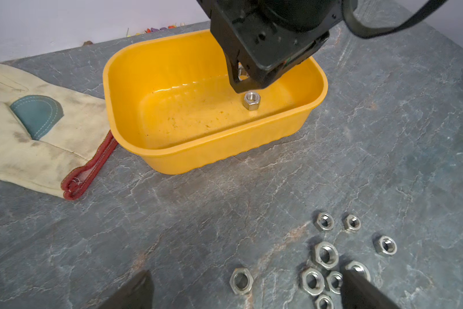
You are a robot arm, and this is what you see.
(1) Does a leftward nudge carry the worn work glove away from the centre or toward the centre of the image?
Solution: away from the centre
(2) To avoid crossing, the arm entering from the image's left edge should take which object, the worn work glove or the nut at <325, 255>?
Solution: the worn work glove
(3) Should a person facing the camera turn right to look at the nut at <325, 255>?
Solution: no
